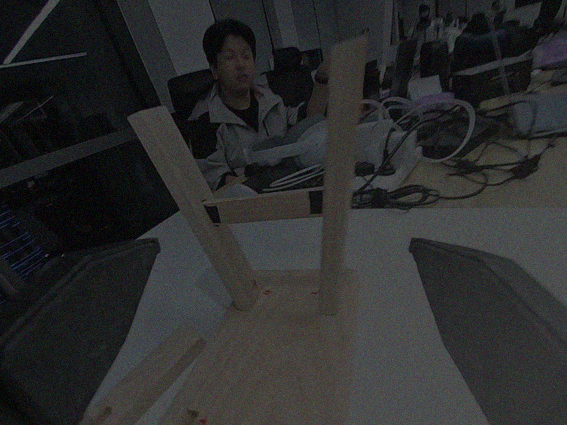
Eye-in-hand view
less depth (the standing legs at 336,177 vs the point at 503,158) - the standing legs at 336,177
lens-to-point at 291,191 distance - 23.4 centimetres
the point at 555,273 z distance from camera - 25.6 centimetres
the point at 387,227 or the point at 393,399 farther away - the point at 387,227
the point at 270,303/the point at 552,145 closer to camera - the point at 270,303
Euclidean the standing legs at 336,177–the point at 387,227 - 23.5 centimetres
